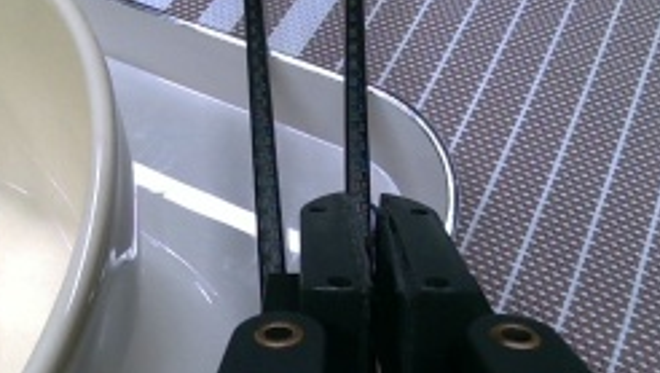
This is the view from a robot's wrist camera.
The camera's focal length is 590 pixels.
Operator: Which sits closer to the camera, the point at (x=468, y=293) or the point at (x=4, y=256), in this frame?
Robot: the point at (x=468, y=293)
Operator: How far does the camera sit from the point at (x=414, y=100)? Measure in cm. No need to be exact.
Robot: 16 cm
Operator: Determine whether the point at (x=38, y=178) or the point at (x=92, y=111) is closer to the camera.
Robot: the point at (x=92, y=111)
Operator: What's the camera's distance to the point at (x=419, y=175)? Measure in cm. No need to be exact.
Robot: 13 cm
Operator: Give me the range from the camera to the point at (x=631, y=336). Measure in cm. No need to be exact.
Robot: 13 cm
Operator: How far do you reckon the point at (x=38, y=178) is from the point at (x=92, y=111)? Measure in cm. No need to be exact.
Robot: 6 cm
